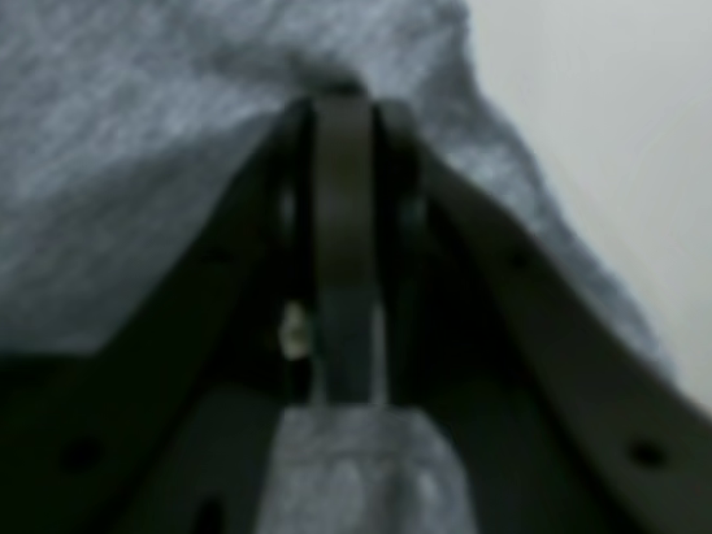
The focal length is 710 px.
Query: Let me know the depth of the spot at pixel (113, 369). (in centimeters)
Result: 6.9 cm.
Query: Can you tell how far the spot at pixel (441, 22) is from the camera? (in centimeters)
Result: 11.2 cm.
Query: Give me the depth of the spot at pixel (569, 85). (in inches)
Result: 4.6 in.
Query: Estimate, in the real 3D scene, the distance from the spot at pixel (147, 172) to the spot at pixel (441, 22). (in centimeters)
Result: 5.3 cm.
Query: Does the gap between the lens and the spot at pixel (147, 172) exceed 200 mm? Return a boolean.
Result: False
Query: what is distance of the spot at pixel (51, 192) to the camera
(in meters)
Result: 0.113 m.
